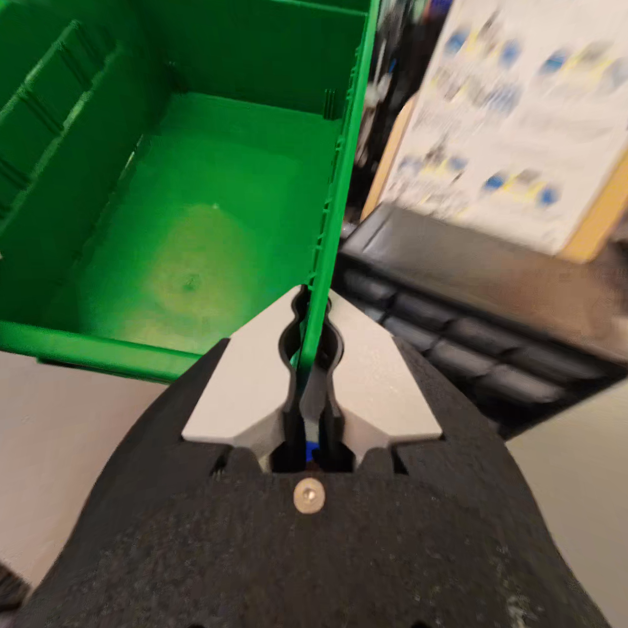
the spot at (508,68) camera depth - 36.6 cm
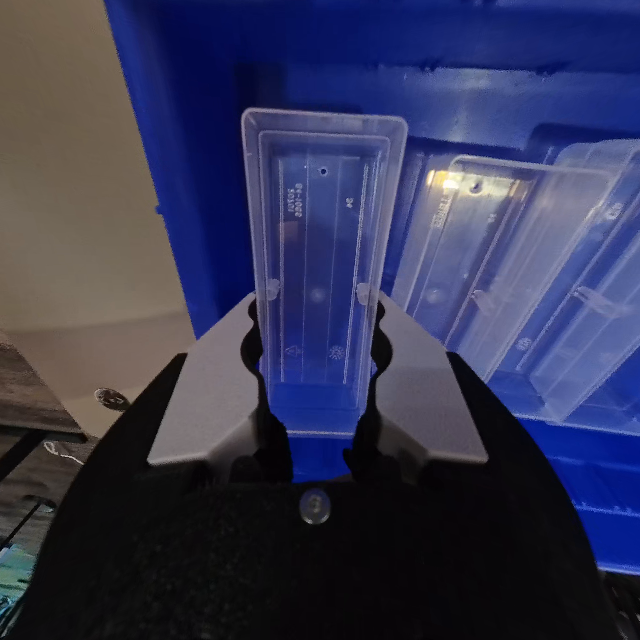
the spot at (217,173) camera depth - 11.9 cm
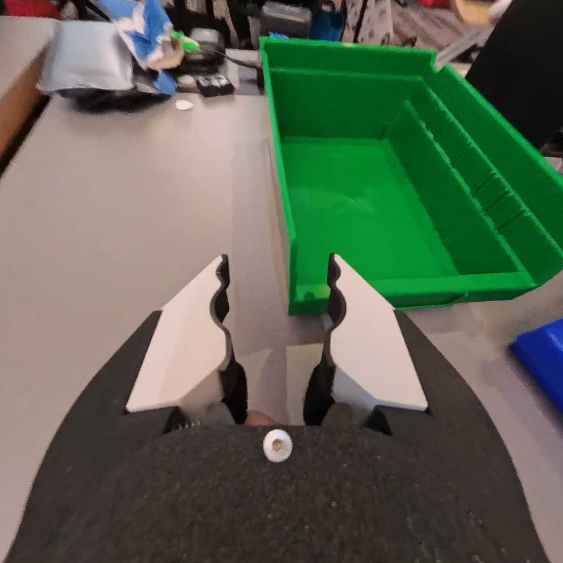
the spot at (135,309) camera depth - 20.5 cm
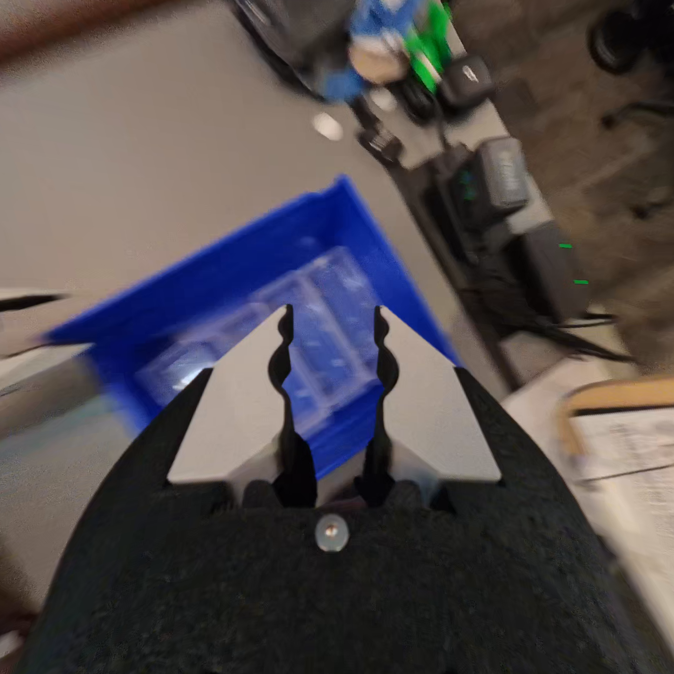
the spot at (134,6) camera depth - 32.0 cm
